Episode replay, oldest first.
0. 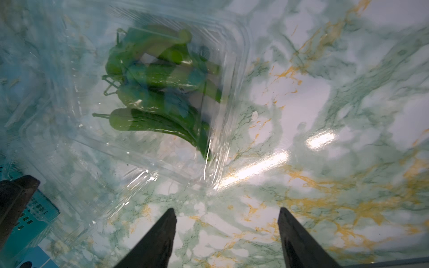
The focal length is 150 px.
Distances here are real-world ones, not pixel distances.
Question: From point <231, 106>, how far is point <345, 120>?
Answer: 0.109 m

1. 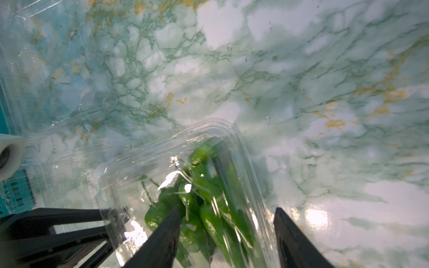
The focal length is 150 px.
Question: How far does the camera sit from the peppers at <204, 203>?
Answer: 0.127 m

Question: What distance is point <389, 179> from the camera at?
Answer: 0.112 m

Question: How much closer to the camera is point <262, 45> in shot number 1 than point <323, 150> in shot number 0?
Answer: 0.023 m

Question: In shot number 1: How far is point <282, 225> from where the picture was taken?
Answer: 0.082 m

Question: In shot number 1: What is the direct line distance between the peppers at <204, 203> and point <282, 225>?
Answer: 0.066 m

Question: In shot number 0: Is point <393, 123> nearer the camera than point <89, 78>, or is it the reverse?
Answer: point <393, 123>

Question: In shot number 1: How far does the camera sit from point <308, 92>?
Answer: 0.123 m

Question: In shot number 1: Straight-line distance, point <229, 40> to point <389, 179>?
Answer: 0.166 m

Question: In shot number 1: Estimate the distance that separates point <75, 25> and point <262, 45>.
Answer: 0.251 m

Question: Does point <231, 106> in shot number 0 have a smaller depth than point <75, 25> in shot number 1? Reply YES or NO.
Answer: YES

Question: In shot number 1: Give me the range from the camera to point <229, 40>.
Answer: 0.138 m

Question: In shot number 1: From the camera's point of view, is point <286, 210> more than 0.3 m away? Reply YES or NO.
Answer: NO

